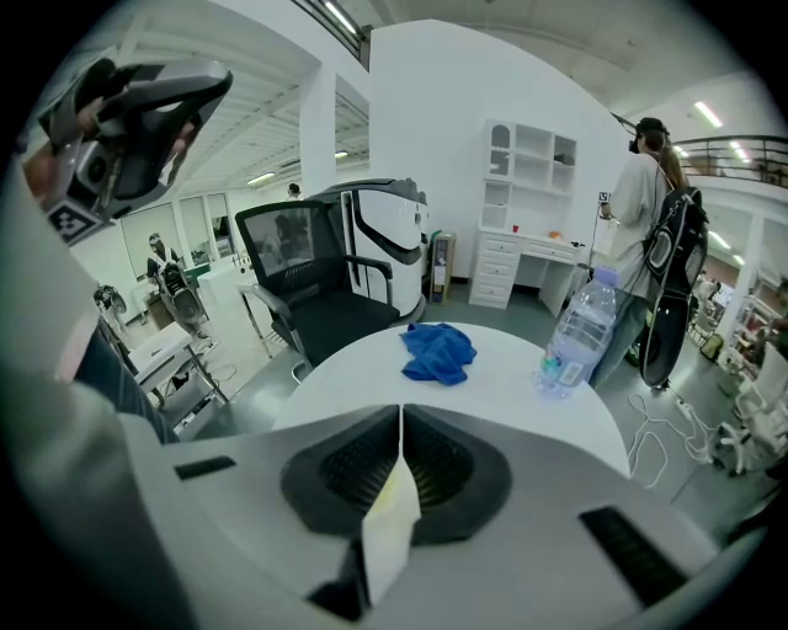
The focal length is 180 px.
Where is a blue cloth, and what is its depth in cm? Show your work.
Location: (441, 348)
Edges: (413, 354), (475, 354)
Size in the image = 475 - 413 = 62 px
Physical size: about 10.1 cm
Depth = focal length * physical size / size in the image = 180 * 10.1 / 62 = 29.3 cm
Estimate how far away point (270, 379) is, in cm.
108.2
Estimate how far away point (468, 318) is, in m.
1.61
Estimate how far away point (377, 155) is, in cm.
181.6
